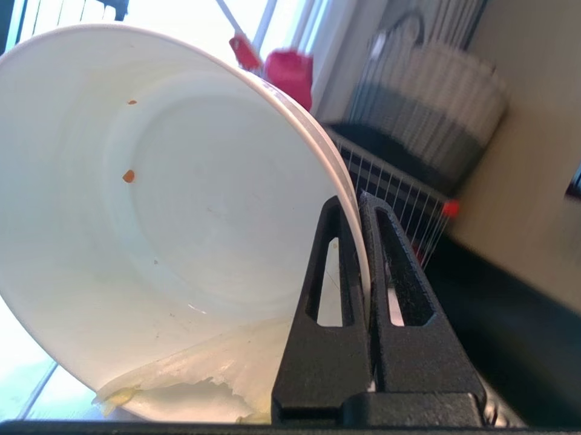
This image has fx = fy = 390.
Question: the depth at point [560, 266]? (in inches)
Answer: 27.5 in

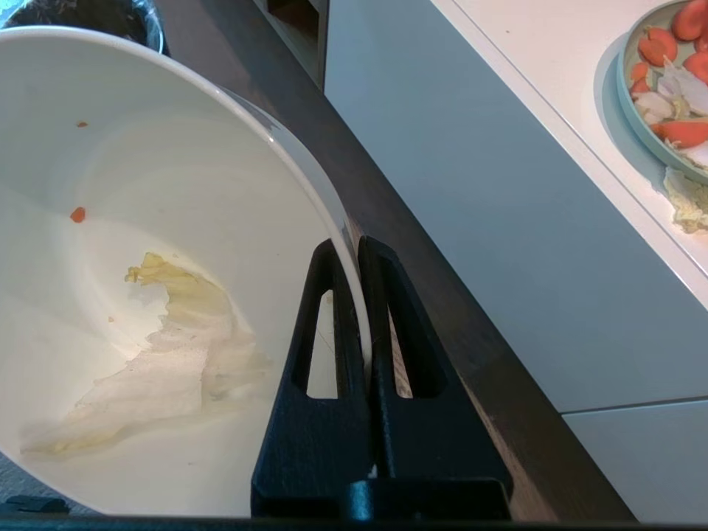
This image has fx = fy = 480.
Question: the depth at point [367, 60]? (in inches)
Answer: 23.0 in

